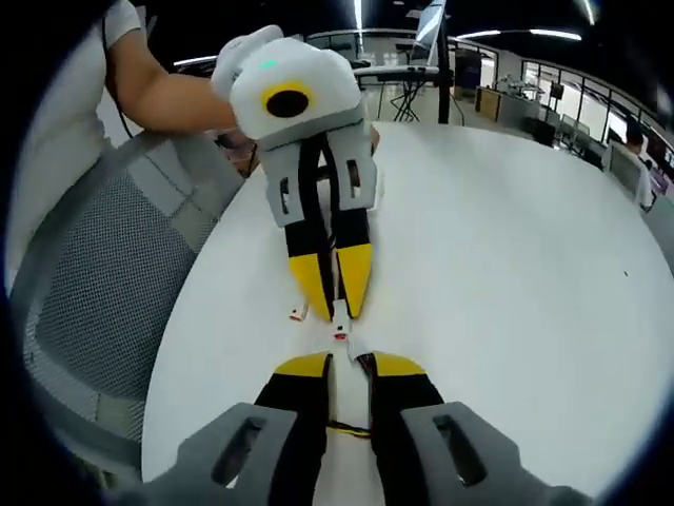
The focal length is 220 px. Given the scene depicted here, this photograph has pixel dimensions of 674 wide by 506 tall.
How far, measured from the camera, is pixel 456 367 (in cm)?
12.0

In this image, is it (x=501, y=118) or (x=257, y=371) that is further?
(x=501, y=118)

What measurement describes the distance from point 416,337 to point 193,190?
33.0cm

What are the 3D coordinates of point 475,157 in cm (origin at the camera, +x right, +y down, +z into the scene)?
(23.4, -17.7, 32.2)

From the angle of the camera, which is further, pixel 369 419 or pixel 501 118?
pixel 501 118

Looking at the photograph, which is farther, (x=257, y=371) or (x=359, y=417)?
(x=257, y=371)

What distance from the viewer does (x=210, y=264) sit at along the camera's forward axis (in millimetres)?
205

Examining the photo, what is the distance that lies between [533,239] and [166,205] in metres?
0.46

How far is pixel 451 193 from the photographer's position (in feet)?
0.81

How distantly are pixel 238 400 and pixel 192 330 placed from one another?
0.258 ft

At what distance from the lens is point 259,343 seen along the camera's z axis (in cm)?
14.5

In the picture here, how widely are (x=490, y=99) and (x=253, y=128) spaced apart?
507.8 centimetres

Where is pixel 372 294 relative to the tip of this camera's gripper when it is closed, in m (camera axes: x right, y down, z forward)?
(0.009, -0.027, 0.038)

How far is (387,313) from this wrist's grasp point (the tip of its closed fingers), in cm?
3.5

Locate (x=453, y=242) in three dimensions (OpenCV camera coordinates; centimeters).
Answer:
(10.2, -1.3, 19.2)

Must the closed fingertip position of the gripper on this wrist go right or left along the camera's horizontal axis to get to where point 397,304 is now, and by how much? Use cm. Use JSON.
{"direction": "right", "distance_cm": 2.7}

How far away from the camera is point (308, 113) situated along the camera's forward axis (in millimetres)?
106

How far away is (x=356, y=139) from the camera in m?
0.13

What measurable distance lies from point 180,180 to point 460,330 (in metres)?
0.37

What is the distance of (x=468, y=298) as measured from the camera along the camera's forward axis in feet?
0.50

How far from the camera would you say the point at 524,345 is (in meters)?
0.12

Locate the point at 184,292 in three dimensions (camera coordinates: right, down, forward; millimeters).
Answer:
(-163, 37, 182)

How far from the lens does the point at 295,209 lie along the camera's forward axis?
14.6 centimetres

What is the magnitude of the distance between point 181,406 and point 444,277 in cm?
23.7

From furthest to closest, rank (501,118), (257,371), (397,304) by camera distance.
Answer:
(501,118), (397,304), (257,371)

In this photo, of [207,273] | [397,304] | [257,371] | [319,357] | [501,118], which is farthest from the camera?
[501,118]

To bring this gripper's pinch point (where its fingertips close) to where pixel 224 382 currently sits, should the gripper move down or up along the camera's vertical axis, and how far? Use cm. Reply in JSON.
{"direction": "down", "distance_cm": 3.5}
